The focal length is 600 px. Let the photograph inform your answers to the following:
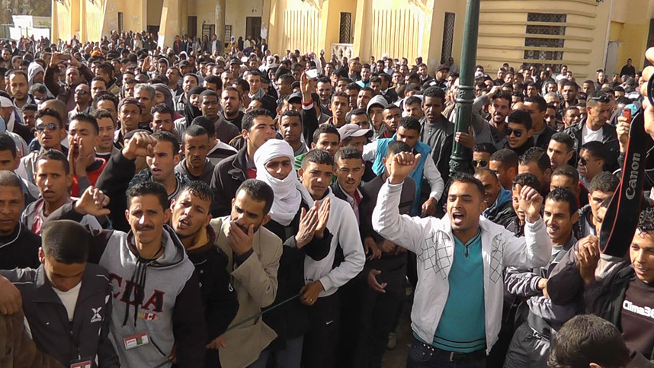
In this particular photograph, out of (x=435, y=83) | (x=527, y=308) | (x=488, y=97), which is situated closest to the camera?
(x=527, y=308)

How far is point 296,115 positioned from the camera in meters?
5.71

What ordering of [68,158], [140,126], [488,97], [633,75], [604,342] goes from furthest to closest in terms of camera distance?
[633,75] > [488,97] > [140,126] > [68,158] > [604,342]

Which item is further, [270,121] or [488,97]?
[488,97]

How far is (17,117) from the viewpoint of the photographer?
6.51 m

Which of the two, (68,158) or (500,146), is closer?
(68,158)

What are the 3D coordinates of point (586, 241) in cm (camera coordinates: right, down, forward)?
(134, 30, 311)

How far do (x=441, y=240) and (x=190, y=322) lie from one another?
4.92 feet

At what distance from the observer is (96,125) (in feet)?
16.1

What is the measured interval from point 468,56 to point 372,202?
1602 mm

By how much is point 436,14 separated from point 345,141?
13.9 m

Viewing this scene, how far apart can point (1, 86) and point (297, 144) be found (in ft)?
17.8

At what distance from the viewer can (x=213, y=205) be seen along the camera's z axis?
4422 millimetres

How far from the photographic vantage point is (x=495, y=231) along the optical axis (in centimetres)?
356

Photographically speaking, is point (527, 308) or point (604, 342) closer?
point (604, 342)

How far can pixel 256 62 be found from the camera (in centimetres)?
1645

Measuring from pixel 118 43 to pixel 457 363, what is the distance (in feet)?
82.1

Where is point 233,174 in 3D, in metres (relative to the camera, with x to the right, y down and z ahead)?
(-0.72, -0.07, 4.60)

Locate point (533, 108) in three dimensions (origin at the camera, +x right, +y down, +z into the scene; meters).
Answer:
(2.37, -0.87, 6.89)

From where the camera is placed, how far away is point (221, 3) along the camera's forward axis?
27983 mm

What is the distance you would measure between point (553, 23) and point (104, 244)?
1759cm

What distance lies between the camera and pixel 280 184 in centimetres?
401

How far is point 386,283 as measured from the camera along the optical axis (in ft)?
14.3
